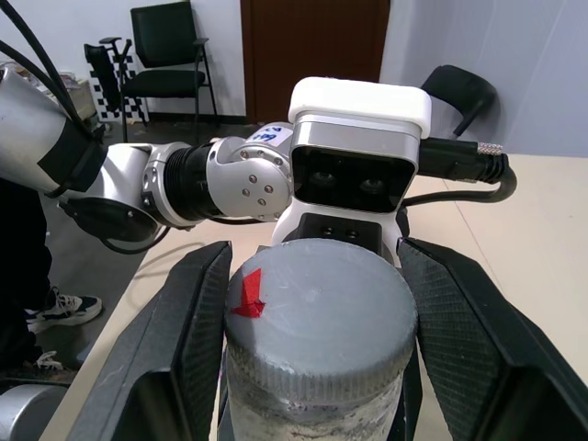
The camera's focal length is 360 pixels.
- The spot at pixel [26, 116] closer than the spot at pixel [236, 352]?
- Nope
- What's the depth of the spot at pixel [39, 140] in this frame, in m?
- The spot at pixel [39, 140] sits about 0.227 m away.
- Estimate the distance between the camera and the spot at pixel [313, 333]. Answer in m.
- Around 0.074 m.
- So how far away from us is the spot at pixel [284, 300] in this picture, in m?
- I'd estimate 0.081 m.
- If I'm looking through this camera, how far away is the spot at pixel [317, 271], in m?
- Estimated at 0.088 m.
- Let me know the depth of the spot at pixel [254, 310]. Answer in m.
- Its depth is about 0.079 m.
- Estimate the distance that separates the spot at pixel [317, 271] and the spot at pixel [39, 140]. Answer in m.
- 0.225 m or so.
